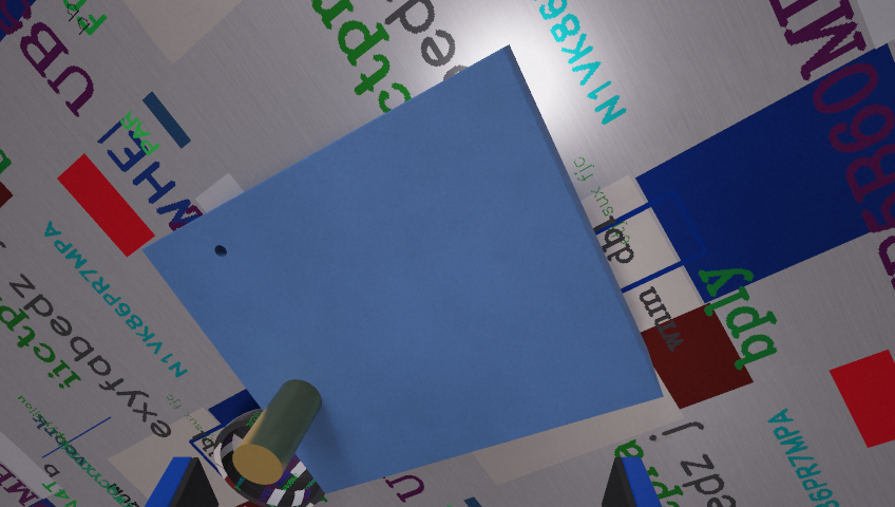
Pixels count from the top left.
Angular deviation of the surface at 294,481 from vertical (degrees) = 90
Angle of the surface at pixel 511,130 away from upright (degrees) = 90
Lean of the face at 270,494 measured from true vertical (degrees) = 12
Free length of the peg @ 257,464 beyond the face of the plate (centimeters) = 4
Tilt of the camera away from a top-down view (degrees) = 25
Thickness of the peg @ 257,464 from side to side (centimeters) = 2
